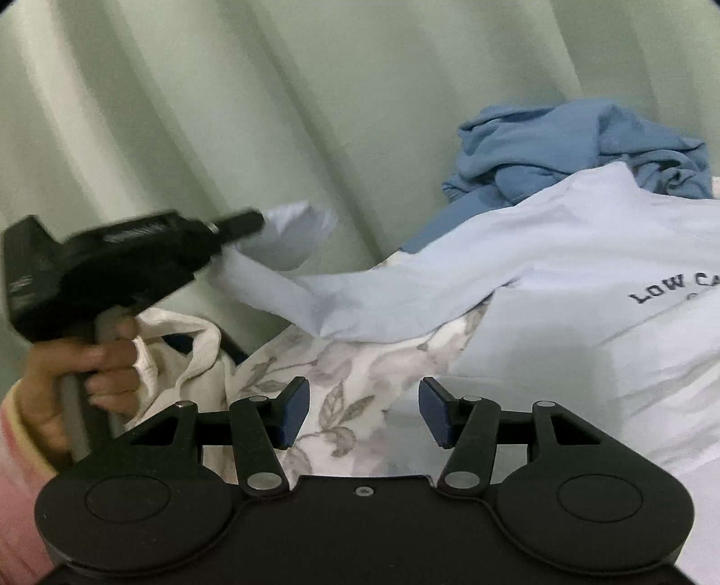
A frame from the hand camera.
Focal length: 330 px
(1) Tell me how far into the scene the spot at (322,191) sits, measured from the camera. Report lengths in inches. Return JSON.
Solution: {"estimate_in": 19.1}
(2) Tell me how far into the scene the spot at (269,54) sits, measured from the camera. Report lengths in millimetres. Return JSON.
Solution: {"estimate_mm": 406}
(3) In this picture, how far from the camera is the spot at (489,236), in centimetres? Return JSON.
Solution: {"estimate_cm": 29.0}
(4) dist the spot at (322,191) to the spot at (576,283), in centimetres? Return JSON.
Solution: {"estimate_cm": 37.0}
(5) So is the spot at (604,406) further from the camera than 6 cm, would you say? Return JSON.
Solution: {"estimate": true}
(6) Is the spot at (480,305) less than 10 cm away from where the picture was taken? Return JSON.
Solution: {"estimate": false}
